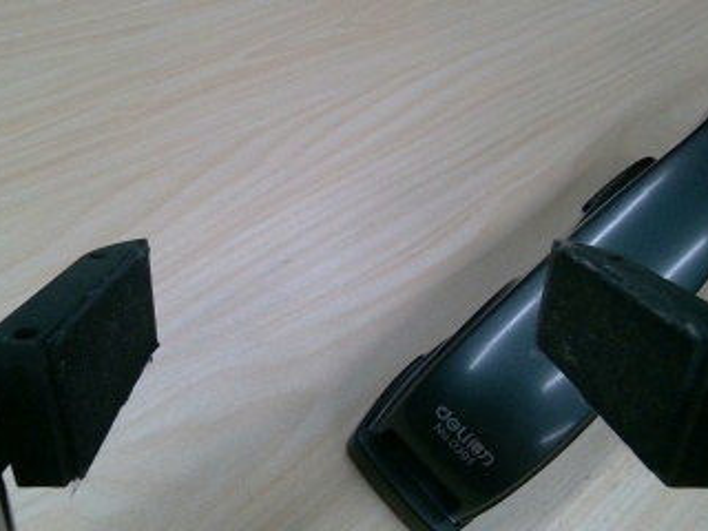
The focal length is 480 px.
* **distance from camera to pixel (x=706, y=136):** 19.3 centimeters.
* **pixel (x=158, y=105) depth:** 25.7 centimeters.
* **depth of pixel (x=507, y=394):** 14.5 centimeters.
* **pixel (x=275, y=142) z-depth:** 25.6 centimeters.
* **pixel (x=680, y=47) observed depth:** 36.6 centimeters.
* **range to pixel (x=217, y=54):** 28.6 centimeters.
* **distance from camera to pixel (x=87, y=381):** 7.2 centimeters.
